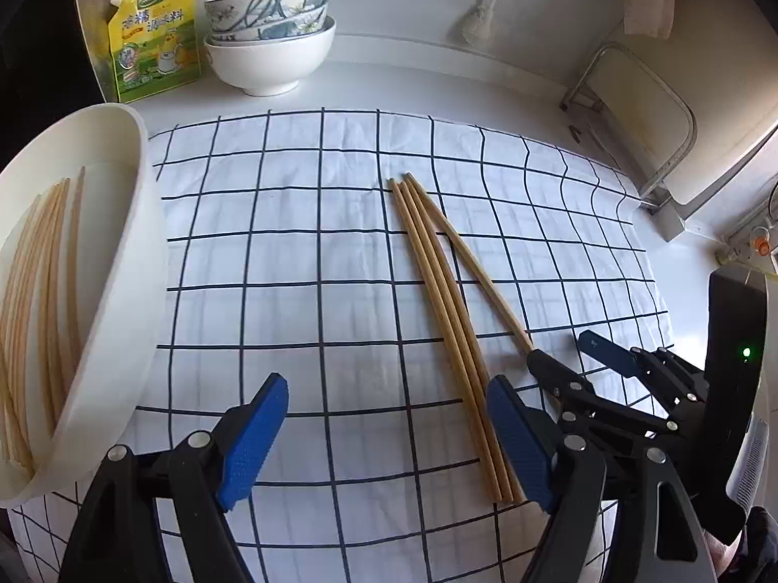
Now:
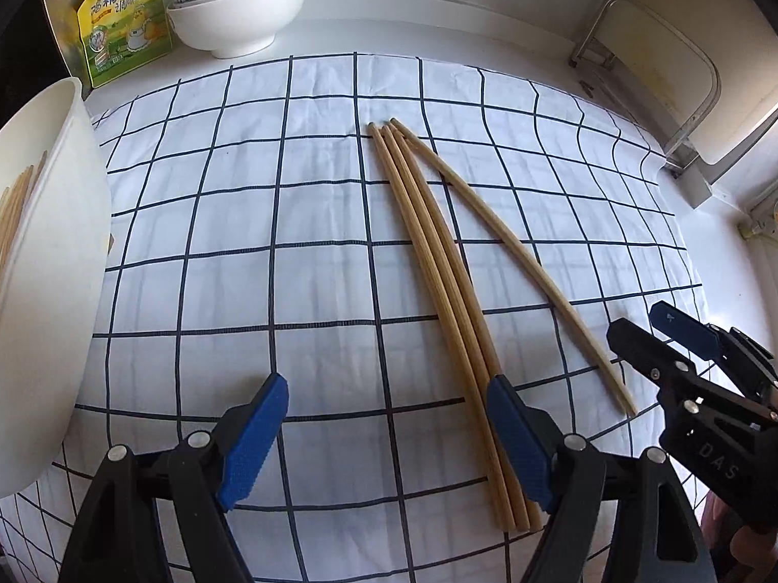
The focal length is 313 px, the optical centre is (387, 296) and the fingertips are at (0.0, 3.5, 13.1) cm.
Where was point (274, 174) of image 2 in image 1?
[315, 221]
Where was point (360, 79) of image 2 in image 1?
[382, 136]
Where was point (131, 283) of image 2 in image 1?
[193, 304]
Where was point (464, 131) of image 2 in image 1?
[466, 186]
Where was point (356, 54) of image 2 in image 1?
[378, 111]
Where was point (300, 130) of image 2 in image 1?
[333, 181]
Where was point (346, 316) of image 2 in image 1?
[377, 337]
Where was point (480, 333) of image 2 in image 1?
[474, 351]
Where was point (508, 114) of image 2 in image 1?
[503, 169]
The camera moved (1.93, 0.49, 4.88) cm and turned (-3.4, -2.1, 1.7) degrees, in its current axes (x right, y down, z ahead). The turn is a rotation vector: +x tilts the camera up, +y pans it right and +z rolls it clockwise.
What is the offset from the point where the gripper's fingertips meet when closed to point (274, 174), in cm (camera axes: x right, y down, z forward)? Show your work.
In image 1: (315, 221)
Lens distortion: too large to triangulate
Depth by eye ≈ 15.7 cm
Right of the camera ≈ -6.3 cm
Down from the camera ≈ -6.8 cm
From the fingertips = (right, down, depth) - fingertips = (-6.3, -6.8, 15.7) - (0.0, 3.5, 13.1) = (-6.3, -10.3, 2.6) cm
Between the fingers? no
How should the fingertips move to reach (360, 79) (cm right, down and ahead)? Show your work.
In image 1: (382, 136)
Lens distortion: too large to triangulate
Depth by eye ≈ 18.2 cm
Right of the camera ≈ -1.9 cm
Down from the camera ≈ -15.4 cm
From the fingertips = (right, down, depth) - fingertips = (-1.9, -15.4, 18.2) - (0.0, 3.5, 13.1) = (-1.9, -18.9, 5.1) cm
Between the fingers? no
